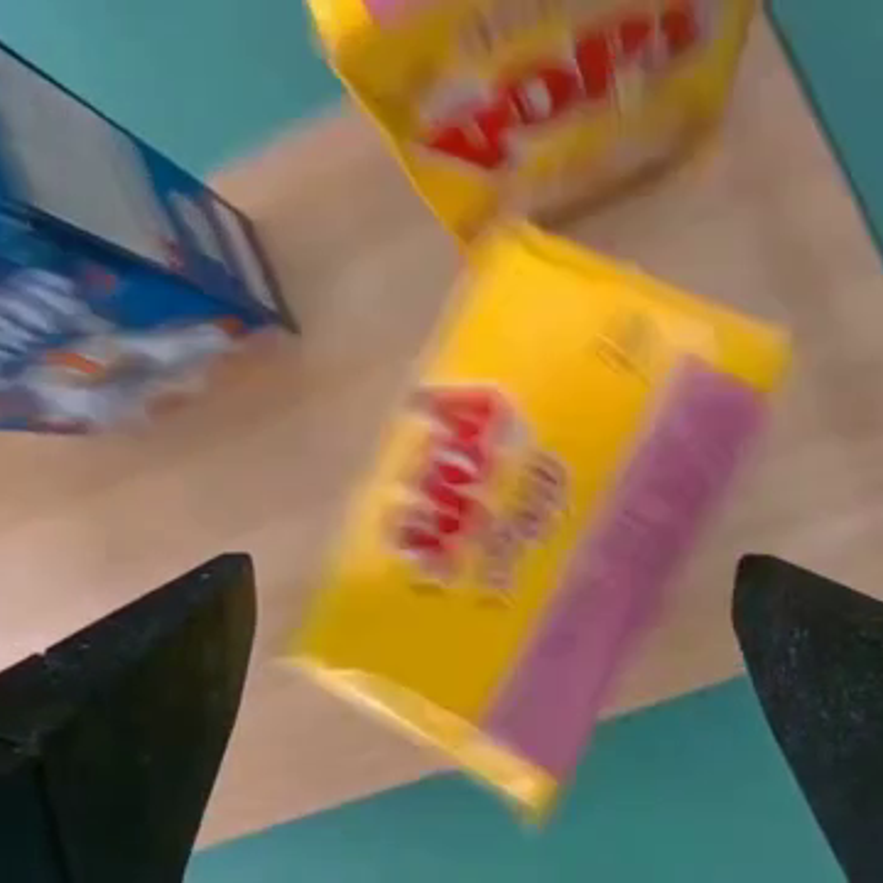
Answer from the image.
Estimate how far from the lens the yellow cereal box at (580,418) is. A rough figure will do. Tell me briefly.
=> About 99 mm from the camera.
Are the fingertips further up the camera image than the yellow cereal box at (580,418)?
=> No.
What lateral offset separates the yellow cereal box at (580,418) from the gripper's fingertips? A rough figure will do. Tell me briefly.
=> 9 mm right, approximately.
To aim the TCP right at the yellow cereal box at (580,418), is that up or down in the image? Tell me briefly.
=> Up, in the camera frame.
